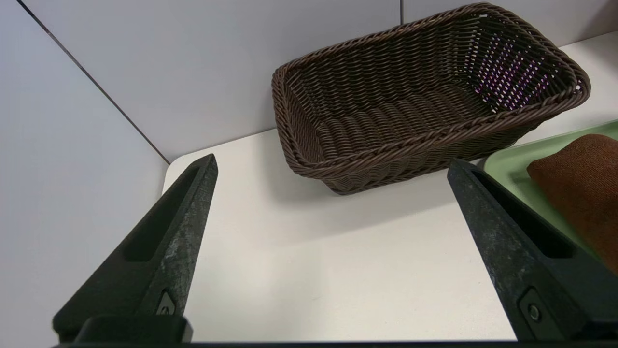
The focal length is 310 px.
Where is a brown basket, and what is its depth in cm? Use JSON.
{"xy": [425, 96], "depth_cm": 44.5}
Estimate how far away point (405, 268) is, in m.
0.317
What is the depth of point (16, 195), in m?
0.270
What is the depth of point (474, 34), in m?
0.402
